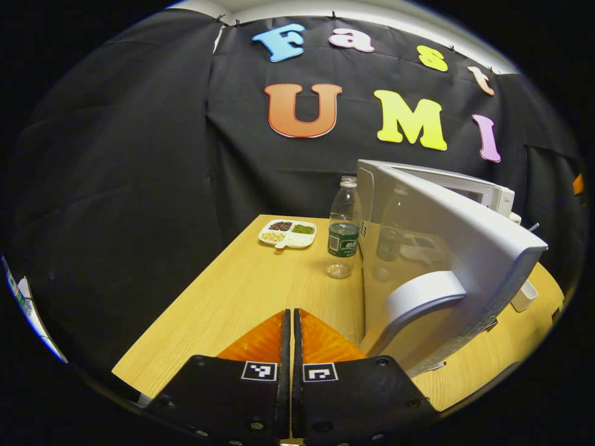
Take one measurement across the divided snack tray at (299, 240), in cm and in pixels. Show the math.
True size ≈ 15.5 cm
Edge pixels: (261, 230), (314, 236)
Size in pixels = √((314 - 261)² + (236 - 230)²) = 53 px
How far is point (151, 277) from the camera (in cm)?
58.4
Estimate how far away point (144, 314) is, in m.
0.551
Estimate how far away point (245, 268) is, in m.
0.414
